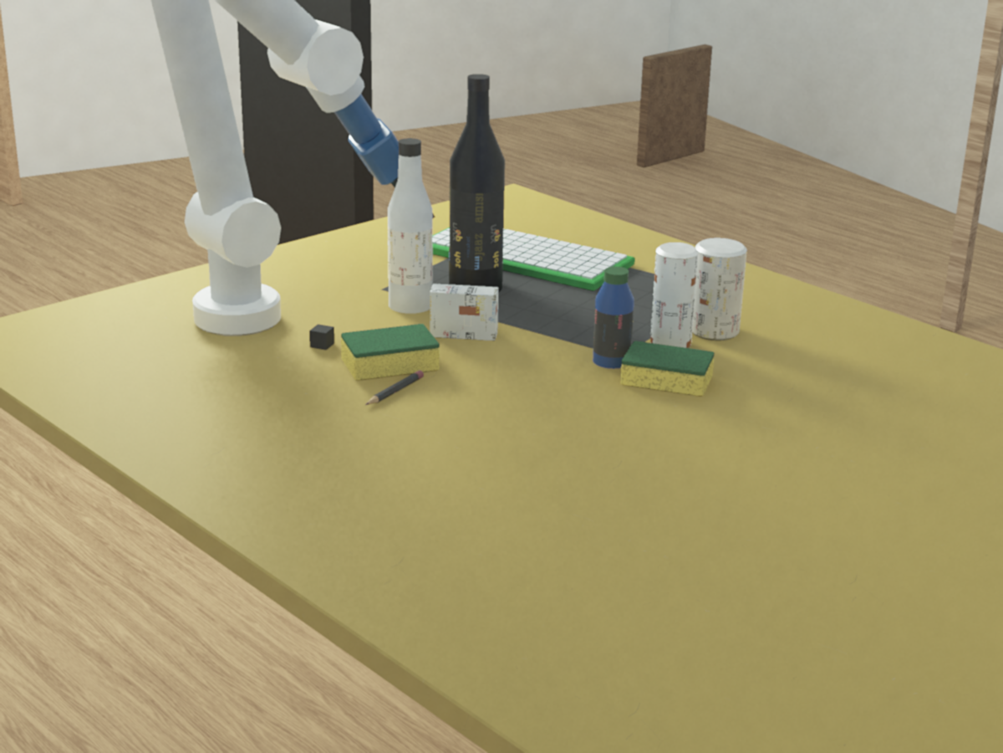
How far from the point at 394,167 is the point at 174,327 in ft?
1.205

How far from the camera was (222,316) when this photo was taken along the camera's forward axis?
198.4 cm

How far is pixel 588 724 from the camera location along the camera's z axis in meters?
1.270

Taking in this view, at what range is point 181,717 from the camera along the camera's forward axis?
98.61 inches

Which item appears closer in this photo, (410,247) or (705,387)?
(705,387)

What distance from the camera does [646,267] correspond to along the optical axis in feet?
7.434

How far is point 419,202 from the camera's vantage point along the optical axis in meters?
2.027

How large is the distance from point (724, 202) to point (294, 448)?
3539 mm

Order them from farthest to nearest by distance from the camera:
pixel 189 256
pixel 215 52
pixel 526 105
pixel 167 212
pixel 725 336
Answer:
1. pixel 526 105
2. pixel 167 212
3. pixel 189 256
4. pixel 725 336
5. pixel 215 52

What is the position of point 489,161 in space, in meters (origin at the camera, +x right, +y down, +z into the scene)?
(-0.016, -0.289, 2.069)

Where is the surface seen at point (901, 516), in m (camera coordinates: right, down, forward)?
(0.417, 0.146, 1.600)

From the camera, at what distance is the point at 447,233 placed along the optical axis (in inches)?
91.79

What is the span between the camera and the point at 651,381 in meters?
1.868

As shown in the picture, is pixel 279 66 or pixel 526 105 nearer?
pixel 279 66

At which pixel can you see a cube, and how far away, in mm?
(322,336), 1957 mm

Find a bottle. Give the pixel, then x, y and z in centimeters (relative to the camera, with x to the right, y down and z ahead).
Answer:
(409,234), at (-12.1, -18.8, 203.5)

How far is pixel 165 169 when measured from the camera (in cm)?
525.9

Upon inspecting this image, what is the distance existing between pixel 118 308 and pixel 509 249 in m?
0.573

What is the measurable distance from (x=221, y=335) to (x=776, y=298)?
2.531 ft
